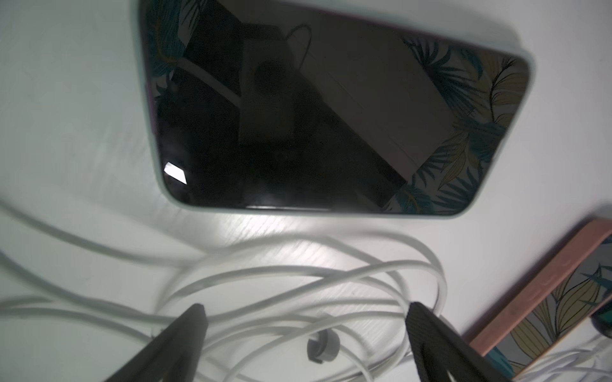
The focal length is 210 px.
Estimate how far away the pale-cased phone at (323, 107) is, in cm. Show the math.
True size ≈ 15.9 cm
Edge pixels: (147, 102), (515, 113)
Size in the image = √((515 - 147)² + (113 - 102)²) = 368 px
Depth = focal length · true size / size in the image = 210 · 15.9 / 368 = 9.1 cm
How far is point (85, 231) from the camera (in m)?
0.095
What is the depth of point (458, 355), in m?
0.064
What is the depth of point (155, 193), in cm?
9.2
